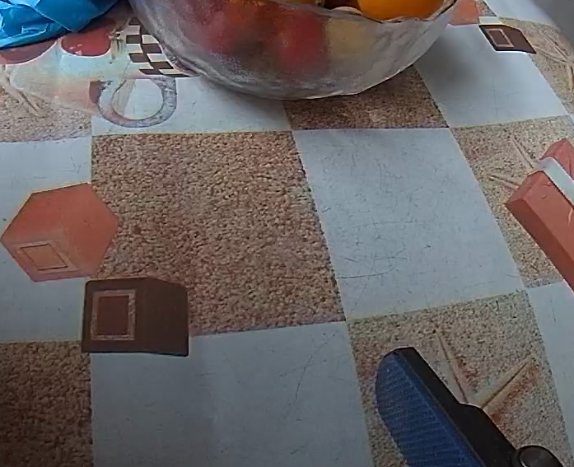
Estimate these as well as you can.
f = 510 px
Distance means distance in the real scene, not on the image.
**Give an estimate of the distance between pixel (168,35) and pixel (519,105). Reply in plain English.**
Estimated: 0.141m.

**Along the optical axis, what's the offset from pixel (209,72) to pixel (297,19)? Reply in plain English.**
Something like -0.033m.

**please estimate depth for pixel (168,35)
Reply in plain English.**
0.145m.

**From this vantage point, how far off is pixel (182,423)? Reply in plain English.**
Pixel (182,423) sits about 0.107m away.

